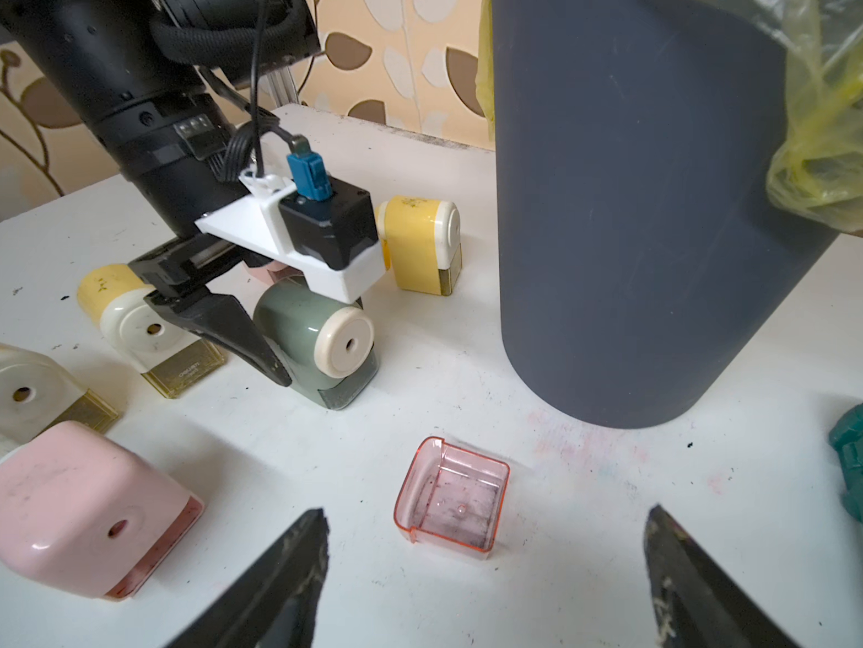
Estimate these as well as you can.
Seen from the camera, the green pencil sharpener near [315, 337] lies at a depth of 24.0 centimeters.
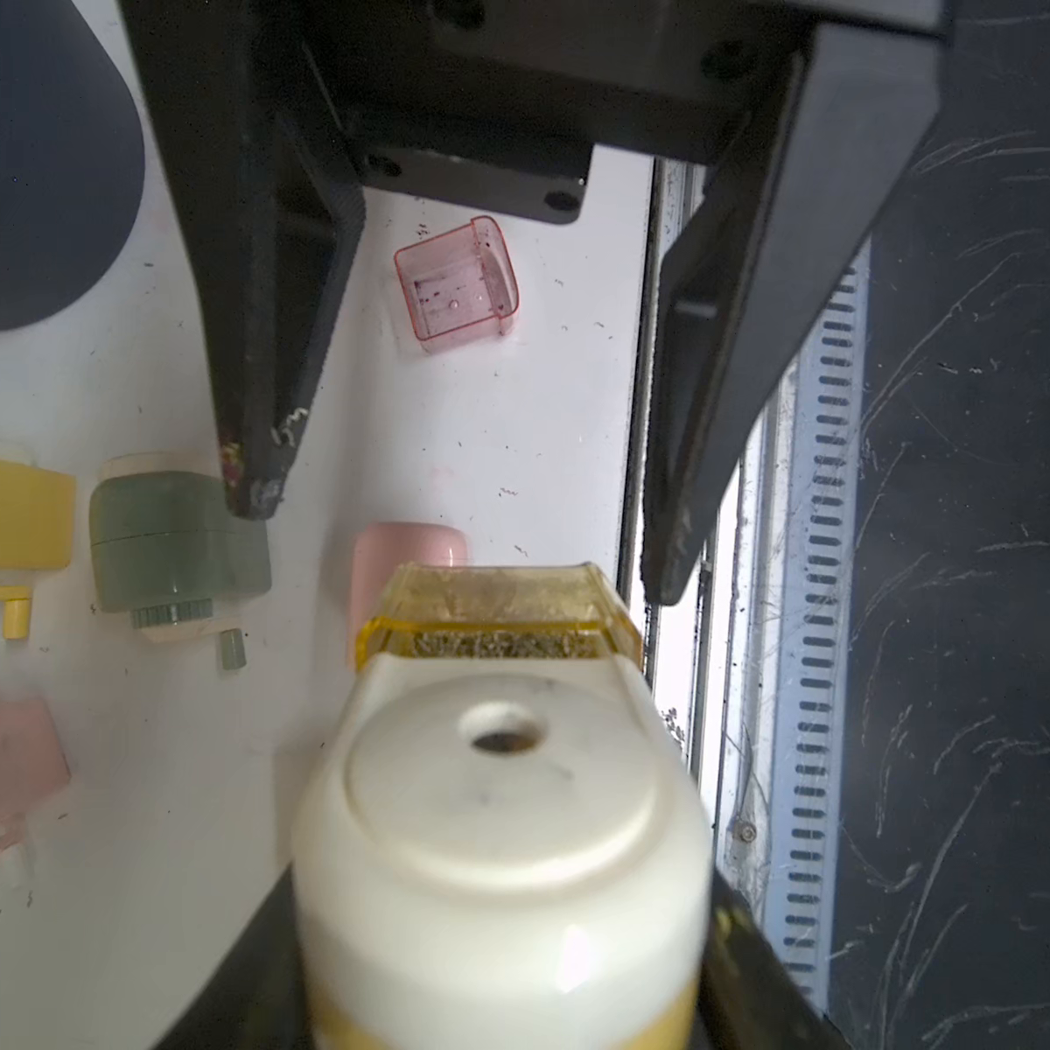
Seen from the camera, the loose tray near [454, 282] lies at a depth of 34.9 centimeters.
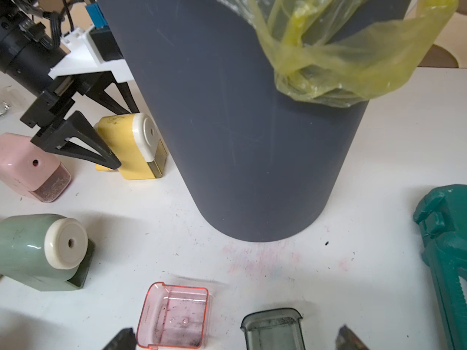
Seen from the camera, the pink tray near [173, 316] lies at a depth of 26.7 centimeters.
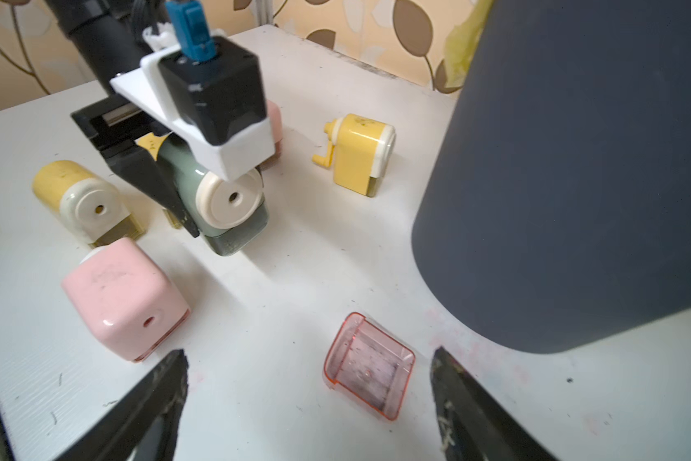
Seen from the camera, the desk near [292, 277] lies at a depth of 29.5 centimeters.
